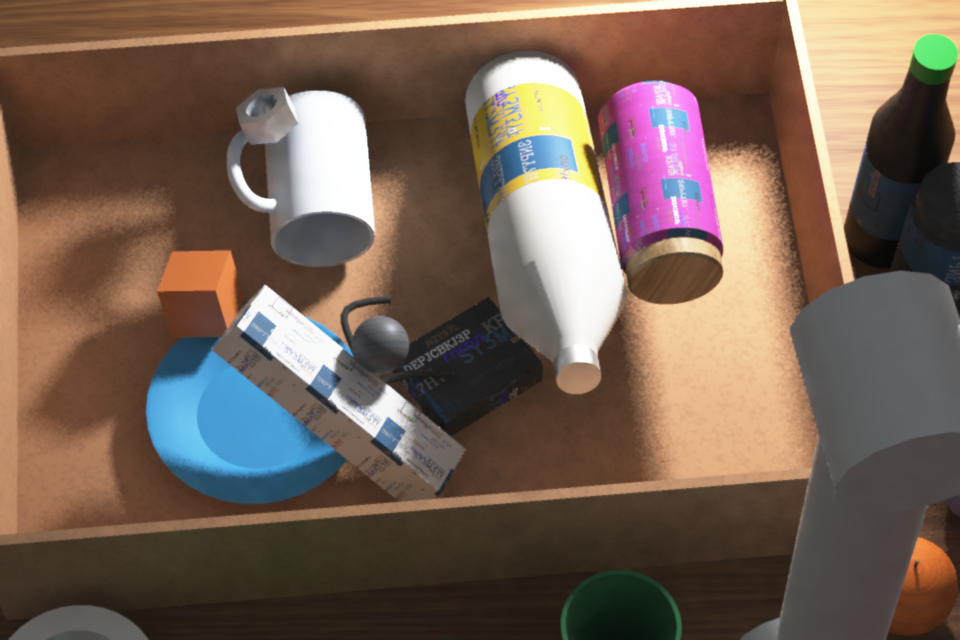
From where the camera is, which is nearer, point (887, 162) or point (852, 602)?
point (852, 602)

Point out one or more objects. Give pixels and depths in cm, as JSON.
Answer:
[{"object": "block", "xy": [200, 293], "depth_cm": 167.9}, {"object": "ball", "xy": [380, 344], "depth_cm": 161.5}]

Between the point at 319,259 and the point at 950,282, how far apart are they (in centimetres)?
46.4

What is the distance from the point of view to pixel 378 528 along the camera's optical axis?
5.099 feet

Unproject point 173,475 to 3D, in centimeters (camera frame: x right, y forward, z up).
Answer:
(-21.8, 167.8, -11.1)

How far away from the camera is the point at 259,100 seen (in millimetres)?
1733

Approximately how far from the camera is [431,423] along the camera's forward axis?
5.413 feet

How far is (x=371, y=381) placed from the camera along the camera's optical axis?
5.374ft

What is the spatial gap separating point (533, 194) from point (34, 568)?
1.394 ft

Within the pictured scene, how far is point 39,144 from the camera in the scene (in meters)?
1.818

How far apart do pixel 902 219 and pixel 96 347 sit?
596 mm

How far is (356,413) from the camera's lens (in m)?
1.617

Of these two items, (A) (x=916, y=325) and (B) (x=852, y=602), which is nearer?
(A) (x=916, y=325)

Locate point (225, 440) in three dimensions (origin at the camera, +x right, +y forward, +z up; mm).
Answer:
(-182, 1688, -86)

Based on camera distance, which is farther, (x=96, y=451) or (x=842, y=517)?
(x=96, y=451)

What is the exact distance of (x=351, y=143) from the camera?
5.722ft

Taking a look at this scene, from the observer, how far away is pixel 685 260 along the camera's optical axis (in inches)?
63.35

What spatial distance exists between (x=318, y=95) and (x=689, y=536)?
434mm
